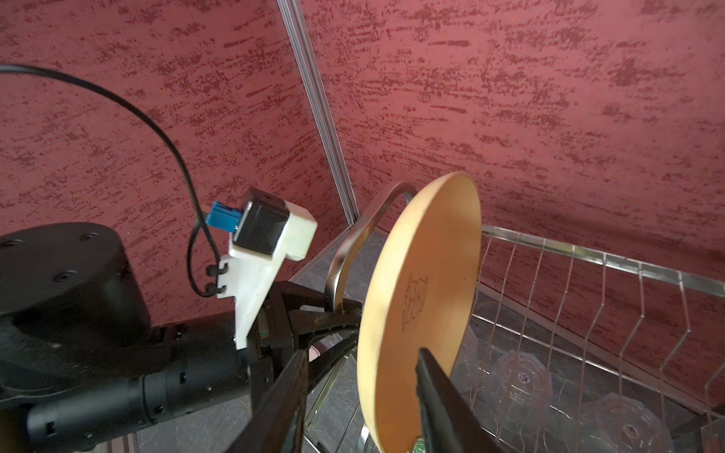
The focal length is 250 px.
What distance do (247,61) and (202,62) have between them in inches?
3.42

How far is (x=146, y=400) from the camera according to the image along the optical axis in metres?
0.149

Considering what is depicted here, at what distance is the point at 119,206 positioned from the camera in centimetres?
46.4

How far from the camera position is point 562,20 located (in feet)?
0.872

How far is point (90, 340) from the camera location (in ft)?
0.396

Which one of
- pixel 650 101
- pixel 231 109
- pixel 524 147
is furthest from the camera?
pixel 231 109

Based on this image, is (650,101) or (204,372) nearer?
(204,372)

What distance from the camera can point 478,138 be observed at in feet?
1.345

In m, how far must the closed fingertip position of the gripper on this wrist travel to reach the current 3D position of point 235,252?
0.097

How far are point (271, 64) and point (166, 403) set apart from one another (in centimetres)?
59.4

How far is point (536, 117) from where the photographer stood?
13.12 inches

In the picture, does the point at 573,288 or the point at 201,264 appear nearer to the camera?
the point at 573,288

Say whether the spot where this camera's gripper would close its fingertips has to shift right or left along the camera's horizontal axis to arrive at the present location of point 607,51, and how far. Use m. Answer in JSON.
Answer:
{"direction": "right", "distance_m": 0.252}

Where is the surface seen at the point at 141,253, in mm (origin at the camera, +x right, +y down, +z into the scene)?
(-435, 63, 512)

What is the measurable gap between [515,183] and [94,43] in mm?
678

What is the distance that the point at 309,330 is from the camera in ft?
0.591

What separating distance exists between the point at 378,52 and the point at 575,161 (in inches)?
13.62

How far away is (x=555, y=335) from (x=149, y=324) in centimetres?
62.9

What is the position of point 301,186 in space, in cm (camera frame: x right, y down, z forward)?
(-16.0, -8.9, 72.4)

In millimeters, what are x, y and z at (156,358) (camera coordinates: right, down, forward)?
(-118, 75, 148)

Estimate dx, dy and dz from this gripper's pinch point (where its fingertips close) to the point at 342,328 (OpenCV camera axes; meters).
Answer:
(-0.011, 0.031, 0.110)

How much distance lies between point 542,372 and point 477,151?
0.314m

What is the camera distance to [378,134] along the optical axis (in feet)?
1.896

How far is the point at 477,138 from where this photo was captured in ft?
1.345

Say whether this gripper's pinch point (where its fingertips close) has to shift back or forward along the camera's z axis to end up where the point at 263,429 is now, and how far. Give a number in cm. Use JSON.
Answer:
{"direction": "back", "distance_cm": 3.4}

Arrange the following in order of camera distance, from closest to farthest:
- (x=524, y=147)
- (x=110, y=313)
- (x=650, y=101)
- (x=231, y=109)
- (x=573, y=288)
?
(x=110, y=313), (x=650, y=101), (x=524, y=147), (x=573, y=288), (x=231, y=109)

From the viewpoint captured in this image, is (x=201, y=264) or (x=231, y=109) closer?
(x=231, y=109)
